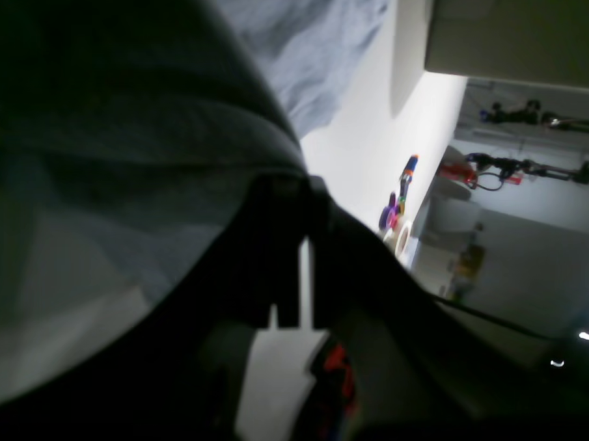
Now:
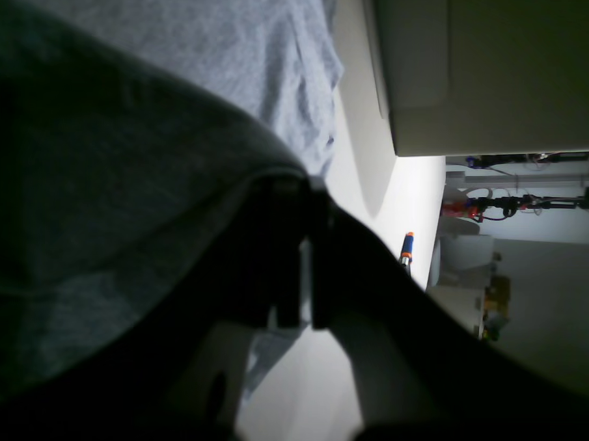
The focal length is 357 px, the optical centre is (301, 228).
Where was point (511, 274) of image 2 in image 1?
[488, 244]
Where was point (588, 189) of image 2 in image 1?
[585, 164]
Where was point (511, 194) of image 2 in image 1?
[512, 156]
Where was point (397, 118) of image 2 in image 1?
[437, 26]
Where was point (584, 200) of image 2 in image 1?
[578, 173]
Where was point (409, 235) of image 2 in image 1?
[414, 157]
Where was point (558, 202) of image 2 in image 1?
[554, 172]
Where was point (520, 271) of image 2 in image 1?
[498, 244]
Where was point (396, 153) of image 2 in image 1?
[425, 64]
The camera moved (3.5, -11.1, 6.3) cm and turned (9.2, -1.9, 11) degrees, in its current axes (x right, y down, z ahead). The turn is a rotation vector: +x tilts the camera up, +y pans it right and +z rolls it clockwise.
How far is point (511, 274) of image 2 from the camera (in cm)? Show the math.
In image 1: (488, 244)
Lens distortion: small
Without the rotation = (488, 244) rotated by (-9.2, 1.9, -11) degrees = (511, 264)
Shift in y = 264 - 274 = -10 px
Pixels from centre = 264 - 228 = 36 px
Depth = (focal length * move down - pixels from centre * move ahead) / shift = (357 * (-11.1) - 36 * 6.3) / (-10) = (-3962.7 - 226.8) / (-10) = -4189.5 / (-10) = 418.9 cm
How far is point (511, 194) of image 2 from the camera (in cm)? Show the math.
In image 1: (512, 156)
Lens distortion: small
Without the rotation = (512, 156) rotated by (-9.2, 1.9, -11) degrees = (510, 174)
Shift in y = 174 - 194 = -20 px
Pixels from centre = 174 - 228 = -54 px
Depth = (focal length * move down - pixels from centre * move ahead) / shift = (357 * (-11.1) - (-54) * 6.3) / (-20) = (-3962.7 - (-340.2)) / (-20) = -3622.5 / (-20) = 181.1 cm
